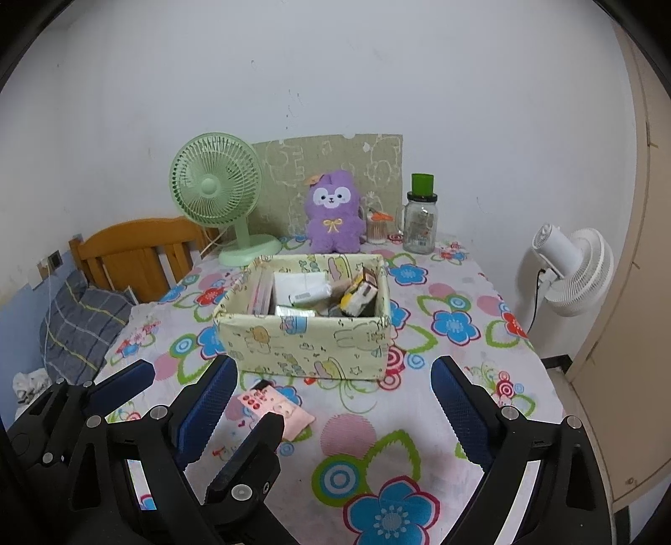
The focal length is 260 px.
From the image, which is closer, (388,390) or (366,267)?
(388,390)

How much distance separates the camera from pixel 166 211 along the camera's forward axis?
0.725m

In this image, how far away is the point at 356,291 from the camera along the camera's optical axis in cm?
31.6

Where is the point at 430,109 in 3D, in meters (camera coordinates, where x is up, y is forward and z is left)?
(0.470, 0.528, -0.256)

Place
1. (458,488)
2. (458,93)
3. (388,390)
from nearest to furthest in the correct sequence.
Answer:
(458,488), (388,390), (458,93)

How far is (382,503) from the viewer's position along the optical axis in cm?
17.1

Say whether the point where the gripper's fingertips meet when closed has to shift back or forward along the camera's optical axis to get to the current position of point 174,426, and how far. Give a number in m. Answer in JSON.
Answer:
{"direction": "back", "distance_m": 0.067}

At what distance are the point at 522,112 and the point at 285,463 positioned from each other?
950 mm

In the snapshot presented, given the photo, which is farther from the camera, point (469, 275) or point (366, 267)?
point (469, 275)

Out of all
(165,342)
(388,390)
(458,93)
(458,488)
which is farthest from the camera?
(458,93)

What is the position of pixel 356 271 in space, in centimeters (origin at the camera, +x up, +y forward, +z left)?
(2.3, 38.4, -3.4)

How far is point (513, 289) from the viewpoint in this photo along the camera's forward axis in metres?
0.775

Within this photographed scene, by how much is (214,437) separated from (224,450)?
2.3cm

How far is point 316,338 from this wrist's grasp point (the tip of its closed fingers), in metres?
0.138

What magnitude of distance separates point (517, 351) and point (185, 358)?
50.4cm

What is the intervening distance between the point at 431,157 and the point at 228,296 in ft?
2.009

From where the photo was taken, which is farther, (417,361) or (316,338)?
(417,361)

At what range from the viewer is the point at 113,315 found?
0.722 m

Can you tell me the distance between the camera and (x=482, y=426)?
0.207 ft

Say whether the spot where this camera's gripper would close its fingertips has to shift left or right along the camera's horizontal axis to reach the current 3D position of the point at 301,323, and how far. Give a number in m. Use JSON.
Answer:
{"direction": "left", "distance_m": 0.033}

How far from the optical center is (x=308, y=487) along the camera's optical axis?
0.624 ft

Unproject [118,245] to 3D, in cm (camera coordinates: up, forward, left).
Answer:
(17.2, 77.2, 87.6)

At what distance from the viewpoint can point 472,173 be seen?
0.603 m

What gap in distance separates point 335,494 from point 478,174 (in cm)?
78.0

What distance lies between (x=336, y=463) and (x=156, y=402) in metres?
0.254

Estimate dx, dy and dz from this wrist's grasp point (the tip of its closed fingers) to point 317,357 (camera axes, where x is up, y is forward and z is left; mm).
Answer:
(-42, 153, 19)

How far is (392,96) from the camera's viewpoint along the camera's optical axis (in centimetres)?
52.2
